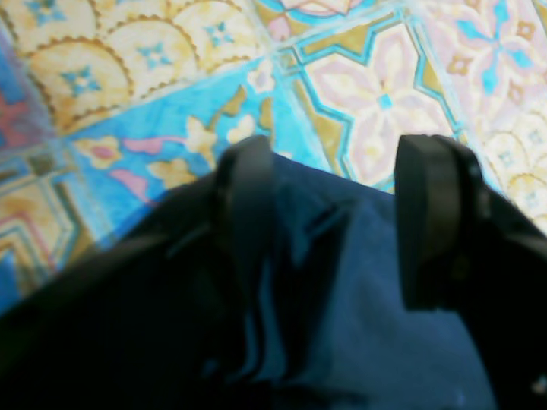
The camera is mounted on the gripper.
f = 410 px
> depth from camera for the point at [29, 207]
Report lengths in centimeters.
16.0cm
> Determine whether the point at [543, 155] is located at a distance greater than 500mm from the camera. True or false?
false
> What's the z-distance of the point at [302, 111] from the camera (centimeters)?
18.8cm
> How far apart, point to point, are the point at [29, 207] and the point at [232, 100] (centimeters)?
8.3cm
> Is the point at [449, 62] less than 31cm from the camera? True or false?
true
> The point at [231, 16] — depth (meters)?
0.183m
